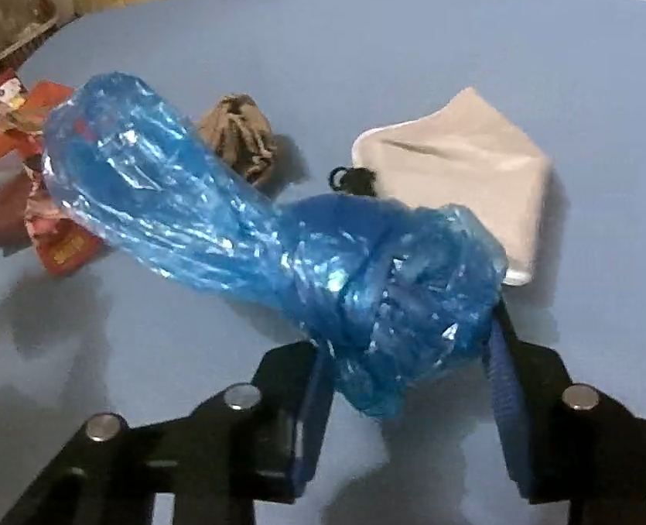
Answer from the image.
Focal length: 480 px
### hey which is further back, pixel (450, 50) or pixel (611, 258)
Use a full sentence.
In terms of distance to the camera, between pixel (450, 50) and pixel (611, 258) the larger belongs to pixel (450, 50).

### For this image, determine the depth of the blue plastic bag at pixel (222, 210). No need to be exact. Use a full sentence.
The camera sees the blue plastic bag at pixel (222, 210) at a depth of 0.11 metres.

### Quick one: depth of the white cloth pouch at pixel (469, 171)? No need to be exact. Use a full sentence.
Relative to the camera, the white cloth pouch at pixel (469, 171) sits at a depth of 0.17 metres.

### How far away from the viewer does pixel (498, 221) sit? No need to be exact. Use a full sentence.
The z-distance from the camera to pixel (498, 221) is 0.15 metres.

### Give the depth of pixel (74, 276) relative to the camera. No need to be exact. Use a full sentence.
Along the camera's viewing axis, pixel (74, 276) is 0.22 metres out.

